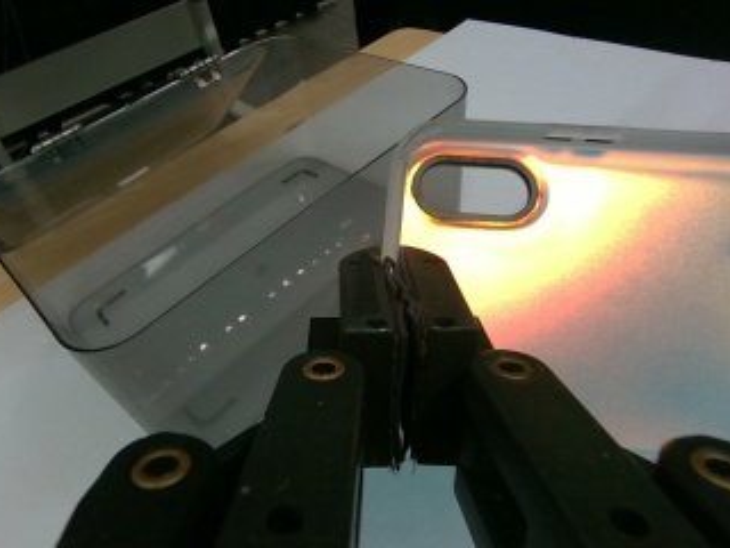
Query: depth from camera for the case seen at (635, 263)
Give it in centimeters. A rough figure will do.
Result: 11 centimeters
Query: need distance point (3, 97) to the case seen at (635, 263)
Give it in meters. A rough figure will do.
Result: 1.71 meters
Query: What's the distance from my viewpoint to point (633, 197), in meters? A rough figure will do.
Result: 0.12 meters
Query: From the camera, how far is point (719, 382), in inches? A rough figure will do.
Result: 4 inches
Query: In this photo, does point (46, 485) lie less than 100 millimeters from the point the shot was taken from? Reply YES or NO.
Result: NO
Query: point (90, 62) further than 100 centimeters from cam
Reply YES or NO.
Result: YES
